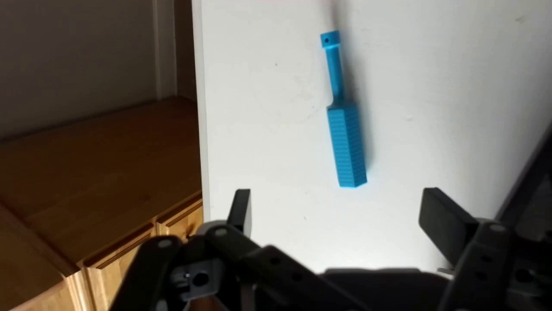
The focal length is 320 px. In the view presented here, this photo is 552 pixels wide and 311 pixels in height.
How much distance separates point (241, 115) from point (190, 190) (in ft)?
1.74

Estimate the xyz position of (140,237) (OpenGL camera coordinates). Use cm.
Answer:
(-28.2, -16.4, -65.0)

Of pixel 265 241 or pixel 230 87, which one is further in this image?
pixel 265 241

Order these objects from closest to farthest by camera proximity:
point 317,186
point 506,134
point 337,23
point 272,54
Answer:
point 506,134
point 337,23
point 272,54
point 317,186

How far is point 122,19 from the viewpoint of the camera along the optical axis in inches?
41.35

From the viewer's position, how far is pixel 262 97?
27.7cm

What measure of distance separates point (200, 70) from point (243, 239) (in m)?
0.23

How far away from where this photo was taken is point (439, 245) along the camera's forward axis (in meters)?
0.14

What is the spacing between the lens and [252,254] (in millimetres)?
95

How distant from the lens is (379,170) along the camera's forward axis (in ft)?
0.79

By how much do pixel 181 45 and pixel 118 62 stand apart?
9.78 inches

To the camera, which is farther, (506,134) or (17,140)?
(17,140)

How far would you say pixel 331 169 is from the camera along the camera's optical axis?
26.6cm

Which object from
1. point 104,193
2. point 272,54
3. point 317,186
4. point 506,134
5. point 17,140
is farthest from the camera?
point 17,140

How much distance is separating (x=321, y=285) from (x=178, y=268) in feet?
0.16

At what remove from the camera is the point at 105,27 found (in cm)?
101.5

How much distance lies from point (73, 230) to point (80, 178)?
7.22 inches

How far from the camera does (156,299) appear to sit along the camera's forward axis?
0.08m

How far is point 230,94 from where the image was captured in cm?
29.6

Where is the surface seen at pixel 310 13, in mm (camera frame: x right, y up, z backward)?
(23, 103, -227)

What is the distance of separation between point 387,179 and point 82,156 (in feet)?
2.86

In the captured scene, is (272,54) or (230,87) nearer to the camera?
(272,54)

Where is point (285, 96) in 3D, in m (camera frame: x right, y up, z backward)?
(0.006, 0.051, -0.264)
